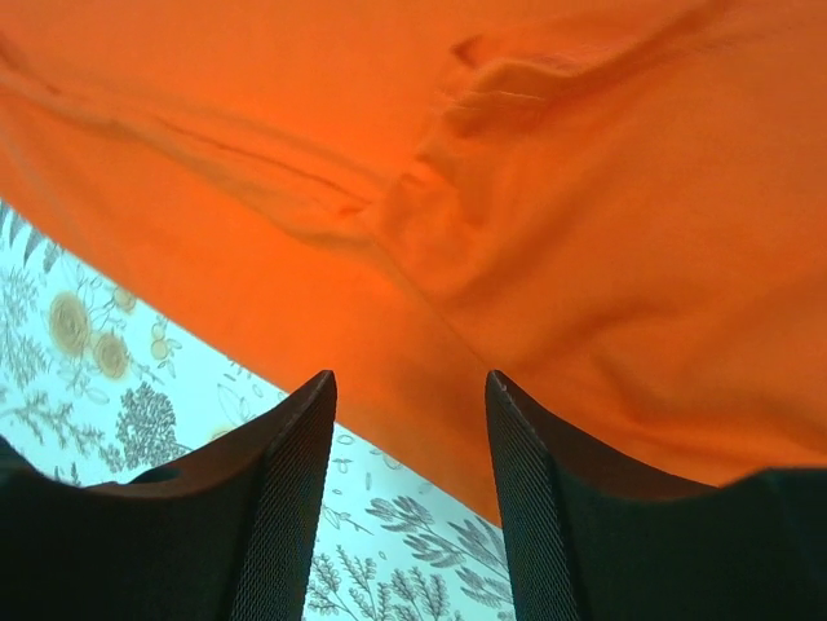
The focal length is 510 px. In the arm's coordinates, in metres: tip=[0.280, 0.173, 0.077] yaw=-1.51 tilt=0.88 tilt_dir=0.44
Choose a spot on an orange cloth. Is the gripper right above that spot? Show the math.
Orange cloth: pixel (598, 229)
Going straight down, the gripper lands at: (466, 356)
Offset right in the image ≈ 0.047 m
Offset up in the image ≈ 0.047 m
Image right, in the arm's axes = (cos(yaw), sin(yaw)) = (cos(-1.51), sin(-1.51)) = (0.061, -0.998)
Image up, in the arm's axes = (-sin(yaw), cos(yaw)) = (0.998, 0.061)
Move = offset right * image right + offset up * image up = 0.047 * (0.061, -0.998) + 0.047 * (0.998, 0.061) = (0.050, -0.044) m
Goal = tip + move = (0.280, 0.173) + (0.050, -0.044) = (0.330, 0.129) m
Length of the move = sqrt(0.050^2 + (-0.044)^2) = 0.067 m
Lined up (within 0.02 m)? 0.067 >= 0.02, so no
